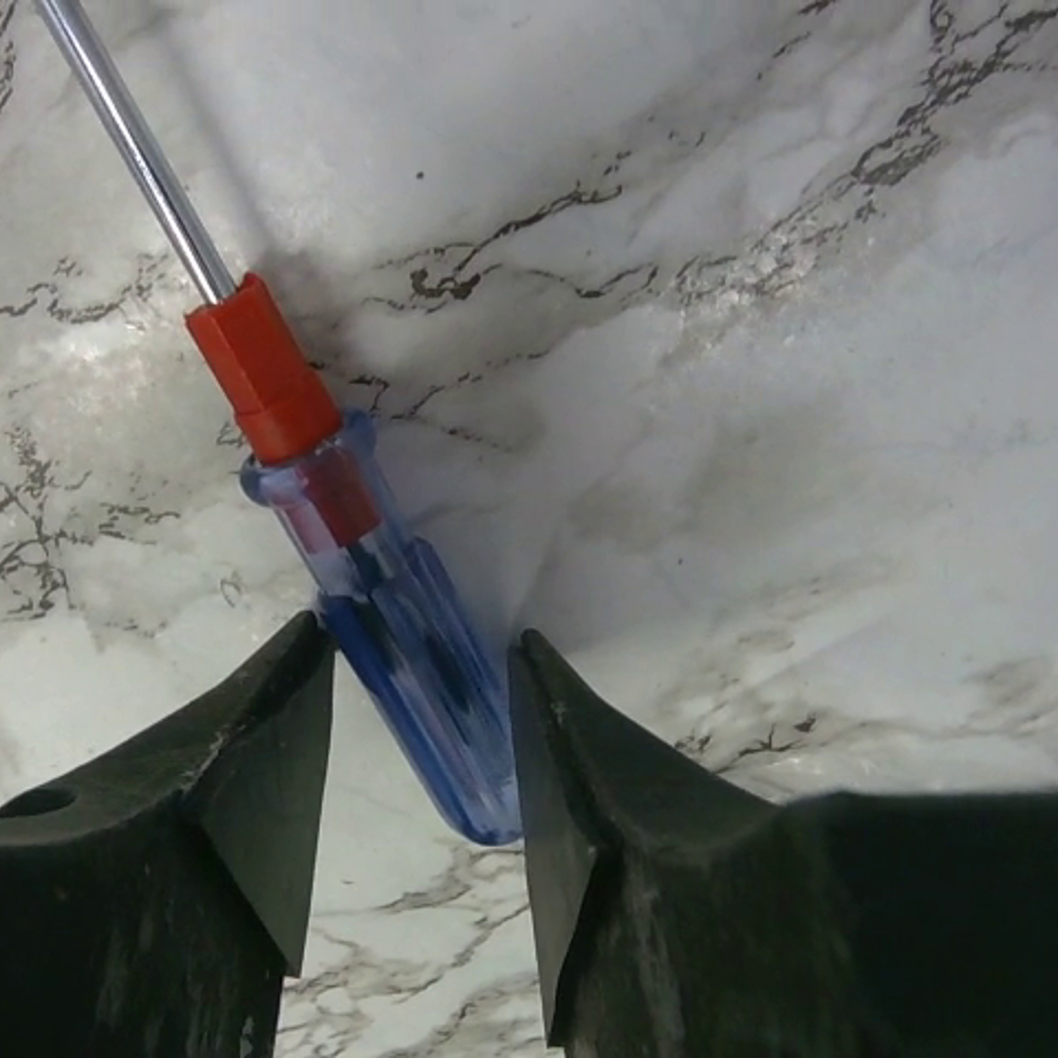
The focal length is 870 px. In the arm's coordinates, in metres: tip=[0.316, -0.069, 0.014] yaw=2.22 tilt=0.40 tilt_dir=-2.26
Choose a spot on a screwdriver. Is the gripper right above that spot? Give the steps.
Screwdriver: pixel (389, 605)
Spot straight below the gripper: (418, 648)
Offset right in the picture ≈ -0.002 m
Offset up in the picture ≈ 0.017 m
Picture right, in the arm's axes = (cos(yaw), sin(yaw)) = (cos(2.22), sin(2.22)) = (-0.605, 0.797)
Picture up, in the arm's axes = (-sin(yaw), cos(yaw)) = (-0.797, -0.605)
Move = offset right * picture right + offset up * picture up = -0.002 * (-0.605, 0.797) + 0.017 * (-0.797, -0.605) = (-0.012, -0.012) m
New position = tip + move = (0.316, -0.069) + (-0.012, -0.012) = (0.304, -0.081) m
Distance to move = sqrt((-0.012)^2 + (-0.012)^2) = 0.017 m
Lined up (within 0.02 m)? 0.017 < 0.02, so yes
